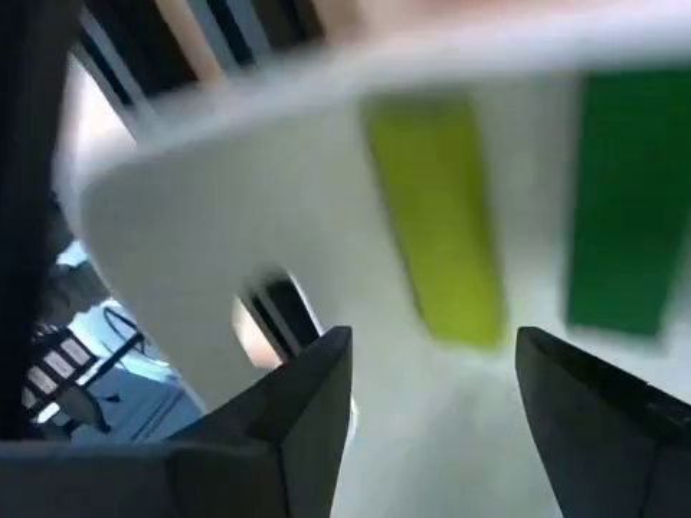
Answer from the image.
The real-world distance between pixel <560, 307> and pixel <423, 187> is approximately 5 cm.
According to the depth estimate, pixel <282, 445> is 6 cm from the camera.
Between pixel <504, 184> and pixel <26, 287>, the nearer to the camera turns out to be pixel <26, 287>.
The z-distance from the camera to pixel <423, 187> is 12 cm.
